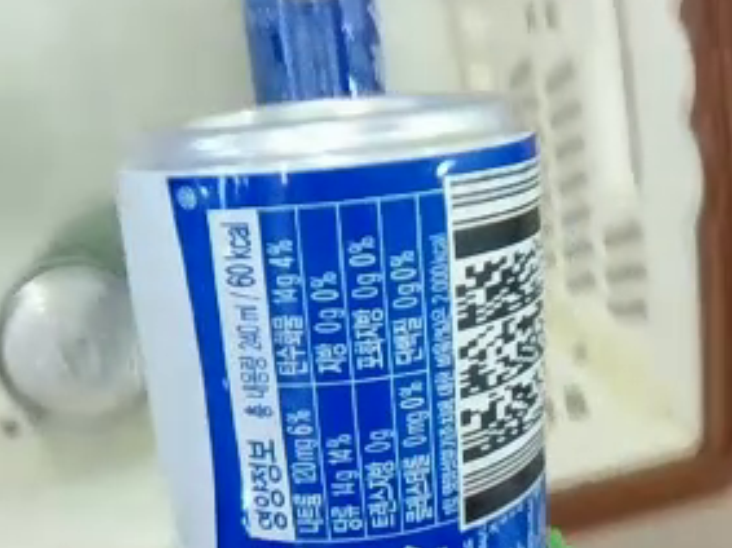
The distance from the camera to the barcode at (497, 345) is 105 mm.
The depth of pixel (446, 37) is 402 mm.
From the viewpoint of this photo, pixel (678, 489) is 236 mm away.
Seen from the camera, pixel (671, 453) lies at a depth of 239 mm.
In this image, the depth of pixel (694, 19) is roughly 214 mm.
